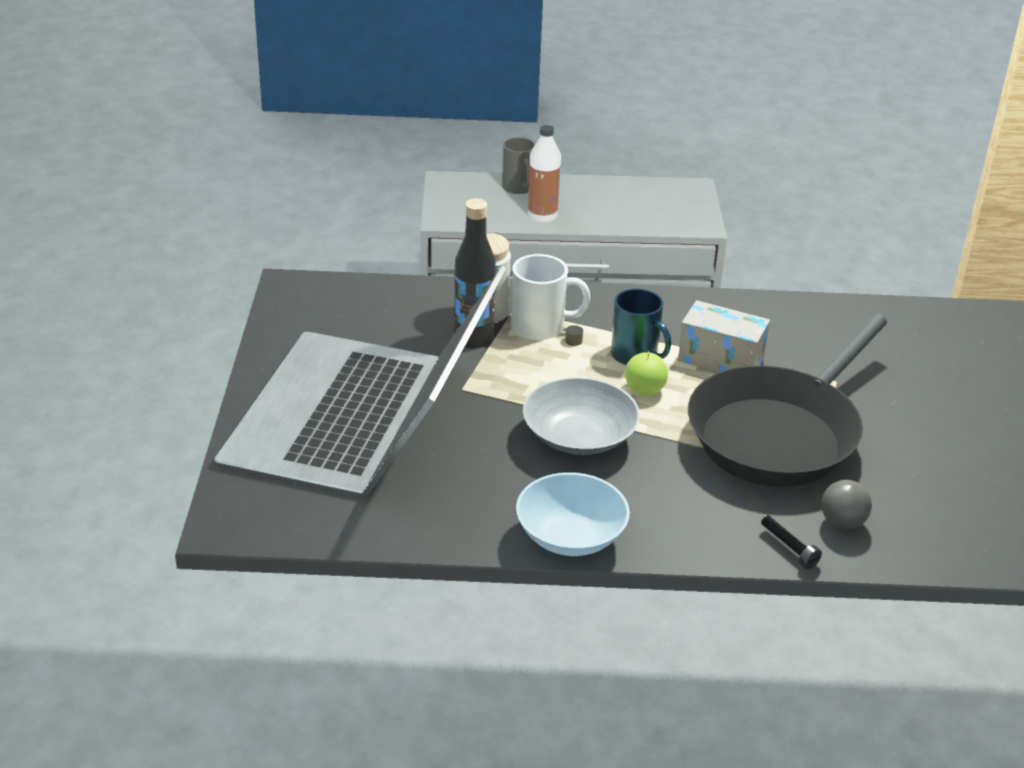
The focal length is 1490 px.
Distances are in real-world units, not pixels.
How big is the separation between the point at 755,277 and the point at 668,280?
2.523 feet

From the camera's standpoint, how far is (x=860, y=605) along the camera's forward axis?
302.3 cm

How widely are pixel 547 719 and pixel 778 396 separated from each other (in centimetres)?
91.2

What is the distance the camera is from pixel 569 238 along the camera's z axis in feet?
10.66

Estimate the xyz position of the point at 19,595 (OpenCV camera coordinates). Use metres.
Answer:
(-0.979, 0.420, 2.971)

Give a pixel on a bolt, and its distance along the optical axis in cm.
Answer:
(793, 543), 188.7 cm

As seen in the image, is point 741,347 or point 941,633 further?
point 941,633

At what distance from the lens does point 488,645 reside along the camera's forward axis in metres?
2.90

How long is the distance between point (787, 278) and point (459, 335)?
7.108 feet

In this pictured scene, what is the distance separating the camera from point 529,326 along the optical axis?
2249mm

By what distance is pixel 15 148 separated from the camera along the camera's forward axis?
4.46m

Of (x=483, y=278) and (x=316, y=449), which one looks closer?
(x=316, y=449)

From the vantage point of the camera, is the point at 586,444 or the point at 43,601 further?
the point at 43,601

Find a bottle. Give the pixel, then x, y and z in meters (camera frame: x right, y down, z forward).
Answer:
(474, 275), at (-0.054, -0.157, 2.166)

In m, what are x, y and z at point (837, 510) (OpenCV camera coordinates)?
(0.415, 0.161, 1.906)

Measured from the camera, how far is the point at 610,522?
1.92m

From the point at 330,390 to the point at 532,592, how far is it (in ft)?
3.39

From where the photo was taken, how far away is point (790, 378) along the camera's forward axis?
7.033ft

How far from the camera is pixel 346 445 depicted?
6.652 ft
